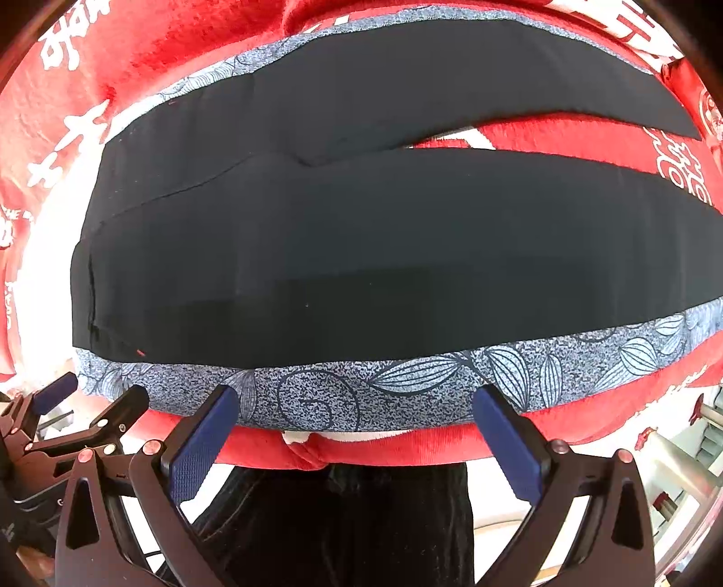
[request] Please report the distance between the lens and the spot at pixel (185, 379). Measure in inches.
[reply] 5.5 in
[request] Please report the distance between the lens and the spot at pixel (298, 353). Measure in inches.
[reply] 5.0 in
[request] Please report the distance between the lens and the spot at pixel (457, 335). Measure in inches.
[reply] 4.5 in
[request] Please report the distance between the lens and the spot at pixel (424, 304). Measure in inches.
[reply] 4.6 in
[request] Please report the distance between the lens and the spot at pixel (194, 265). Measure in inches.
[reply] 5.2 in
